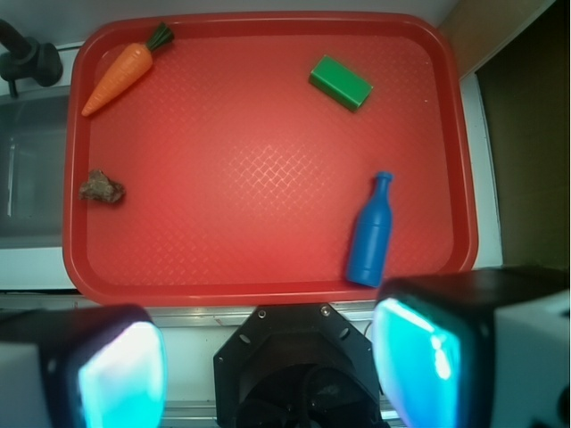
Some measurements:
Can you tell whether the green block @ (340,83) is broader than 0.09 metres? nope
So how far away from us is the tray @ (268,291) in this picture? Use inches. 11.5 inches
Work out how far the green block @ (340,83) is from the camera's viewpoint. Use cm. 31.3 centimetres
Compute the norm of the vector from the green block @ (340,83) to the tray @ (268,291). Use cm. 23.2 centimetres
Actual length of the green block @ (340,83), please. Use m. 0.065 metres
